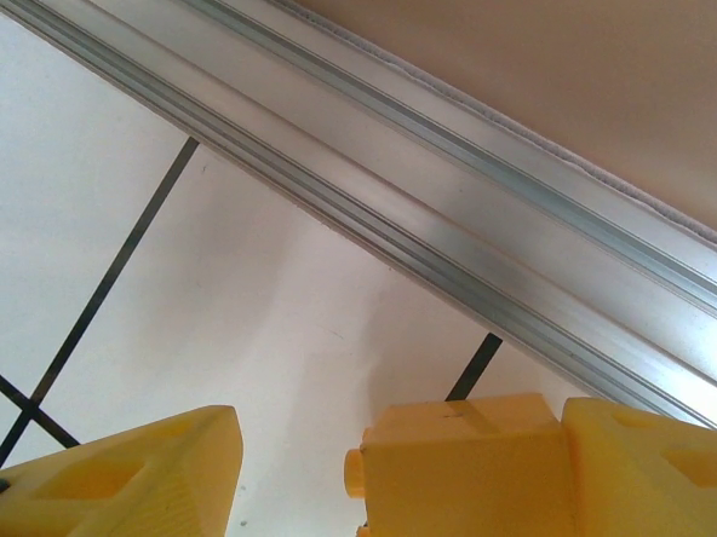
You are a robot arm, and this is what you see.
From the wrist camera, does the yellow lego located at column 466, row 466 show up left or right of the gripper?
Right.
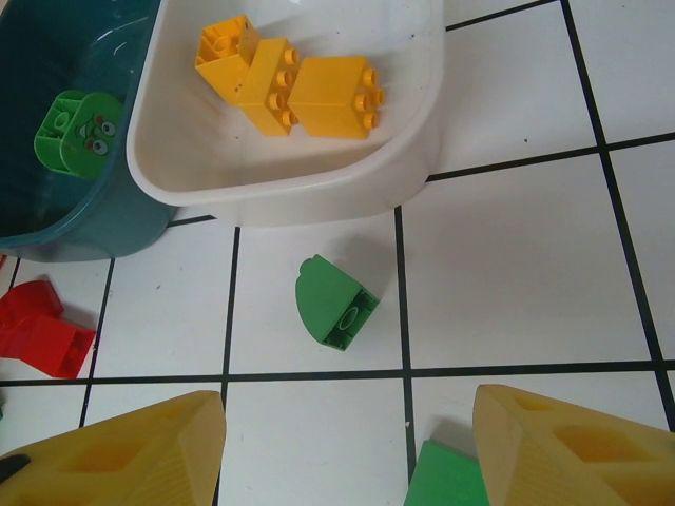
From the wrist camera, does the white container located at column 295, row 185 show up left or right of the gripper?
Left.
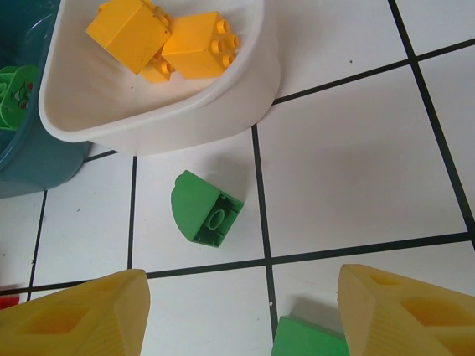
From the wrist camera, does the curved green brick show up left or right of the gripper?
Left.
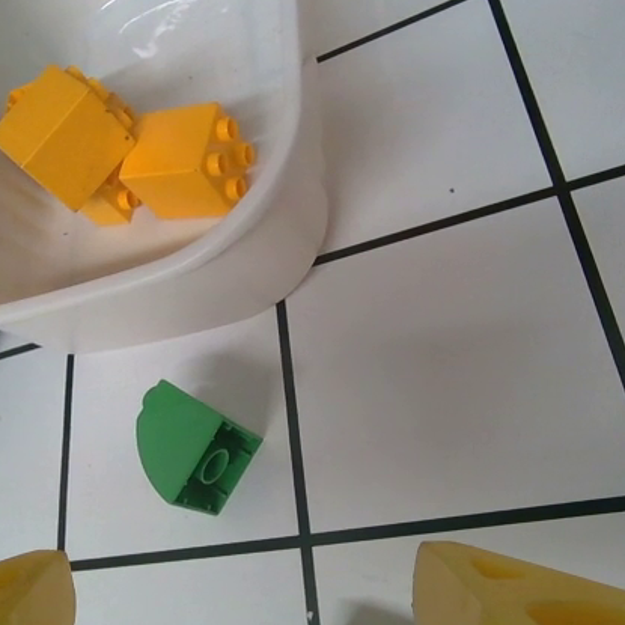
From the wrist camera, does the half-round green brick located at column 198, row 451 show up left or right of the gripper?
Left.
